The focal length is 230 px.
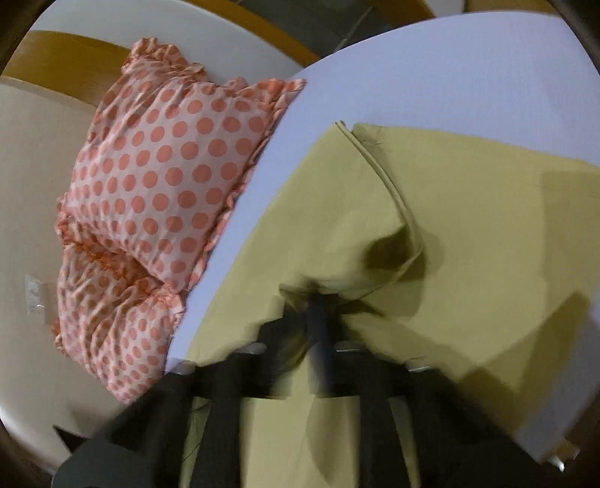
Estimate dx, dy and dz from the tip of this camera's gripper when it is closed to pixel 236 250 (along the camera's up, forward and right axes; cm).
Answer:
(2.9, 14.9, -7.9)

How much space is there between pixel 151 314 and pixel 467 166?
22.40 inches

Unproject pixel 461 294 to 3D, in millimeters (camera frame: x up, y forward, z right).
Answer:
(-21, 80, 69)

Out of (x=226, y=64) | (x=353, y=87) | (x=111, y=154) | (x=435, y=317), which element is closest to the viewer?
(x=435, y=317)

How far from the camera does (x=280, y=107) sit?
0.352 metres

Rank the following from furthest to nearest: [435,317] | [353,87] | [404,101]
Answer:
[353,87] → [404,101] → [435,317]

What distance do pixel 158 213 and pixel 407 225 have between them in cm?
35.6

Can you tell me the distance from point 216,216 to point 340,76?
0.290m

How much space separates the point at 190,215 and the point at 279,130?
19.5 centimetres

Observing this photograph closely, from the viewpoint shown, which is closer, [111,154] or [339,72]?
[339,72]

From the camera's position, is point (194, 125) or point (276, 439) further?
point (194, 125)

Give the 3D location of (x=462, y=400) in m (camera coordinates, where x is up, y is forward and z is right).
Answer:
(-0.049, 0.046, 0.051)

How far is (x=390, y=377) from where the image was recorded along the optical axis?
6.6 centimetres

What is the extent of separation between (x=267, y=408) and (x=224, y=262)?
0.203 metres

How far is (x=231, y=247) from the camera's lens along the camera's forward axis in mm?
293

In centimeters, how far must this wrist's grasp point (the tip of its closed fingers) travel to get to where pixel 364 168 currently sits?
9.5

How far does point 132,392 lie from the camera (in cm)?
38.9

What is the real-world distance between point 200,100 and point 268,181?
20.7 cm

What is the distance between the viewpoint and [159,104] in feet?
0.971

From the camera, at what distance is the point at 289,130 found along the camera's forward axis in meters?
0.298

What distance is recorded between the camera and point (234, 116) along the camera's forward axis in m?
0.326

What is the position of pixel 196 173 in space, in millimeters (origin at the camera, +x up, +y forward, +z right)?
(110, 321, -159)

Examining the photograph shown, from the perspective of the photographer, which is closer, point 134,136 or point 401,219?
point 401,219

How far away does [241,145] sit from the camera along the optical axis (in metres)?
0.339

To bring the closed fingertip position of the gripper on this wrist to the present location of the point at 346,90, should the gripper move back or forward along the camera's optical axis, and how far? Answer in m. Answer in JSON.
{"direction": "forward", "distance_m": 0.090}

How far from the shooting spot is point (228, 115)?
1.054 feet

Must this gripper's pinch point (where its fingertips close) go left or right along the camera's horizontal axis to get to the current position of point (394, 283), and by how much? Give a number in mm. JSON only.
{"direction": "right", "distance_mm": 46}
